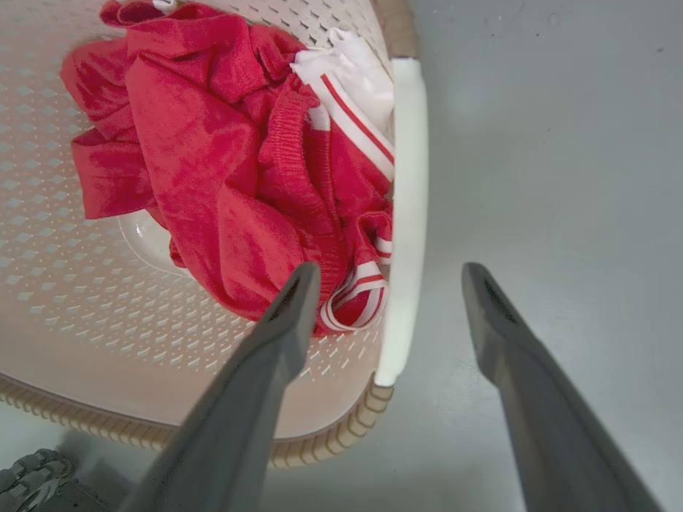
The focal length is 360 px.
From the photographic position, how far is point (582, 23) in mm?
215

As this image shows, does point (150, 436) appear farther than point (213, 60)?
No

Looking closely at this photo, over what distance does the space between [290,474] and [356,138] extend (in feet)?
1.14

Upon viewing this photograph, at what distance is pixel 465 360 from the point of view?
29.5 cm

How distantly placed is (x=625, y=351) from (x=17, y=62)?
0.48 meters

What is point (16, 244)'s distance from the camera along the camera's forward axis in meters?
0.28

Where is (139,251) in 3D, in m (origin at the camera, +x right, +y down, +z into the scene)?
(-0.185, -0.004, 0.352)

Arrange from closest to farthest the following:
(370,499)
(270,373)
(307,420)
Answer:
1. (270,373)
2. (307,420)
3. (370,499)

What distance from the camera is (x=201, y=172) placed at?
27.1cm

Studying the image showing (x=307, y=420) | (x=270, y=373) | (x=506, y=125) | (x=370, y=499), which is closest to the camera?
(x=270, y=373)

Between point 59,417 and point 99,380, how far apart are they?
0.091 feet

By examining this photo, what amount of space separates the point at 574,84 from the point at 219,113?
0.24 meters

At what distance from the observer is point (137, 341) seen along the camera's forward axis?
10.65 inches

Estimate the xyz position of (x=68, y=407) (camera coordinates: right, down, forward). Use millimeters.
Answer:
(-152, 84, 214)

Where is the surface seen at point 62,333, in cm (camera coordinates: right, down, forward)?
(-19.2, 5.3, 26.7)

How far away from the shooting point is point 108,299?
0.31 m

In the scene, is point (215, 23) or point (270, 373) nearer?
point (270, 373)

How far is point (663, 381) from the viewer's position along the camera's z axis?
0.830 ft

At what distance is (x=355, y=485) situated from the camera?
14.57 inches

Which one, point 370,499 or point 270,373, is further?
point 370,499

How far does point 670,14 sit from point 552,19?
0.07 metres

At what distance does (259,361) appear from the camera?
79mm

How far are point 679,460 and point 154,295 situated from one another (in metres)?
0.47
